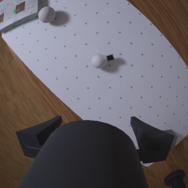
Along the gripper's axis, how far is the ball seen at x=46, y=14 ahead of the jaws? For the fingertips to be even with the ball seen at x=46, y=14, the arm must advance 94 mm.
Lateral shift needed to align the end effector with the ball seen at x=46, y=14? The left/right gap between the gripper fingers and the ball seen at x=46, y=14 measures 109 mm to the left.
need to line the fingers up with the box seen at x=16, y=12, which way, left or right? From the hand's current position, the box seen at x=16, y=12 is to the left.
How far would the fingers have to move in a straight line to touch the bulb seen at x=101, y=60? The distance separating the bulb seen at x=101, y=60 from the fingertips is 123 mm.
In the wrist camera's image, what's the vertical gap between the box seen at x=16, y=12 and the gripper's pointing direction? In the wrist camera image, the vertical offset of the box seen at x=16, y=12 from the gripper's pointing line is 219 mm up.
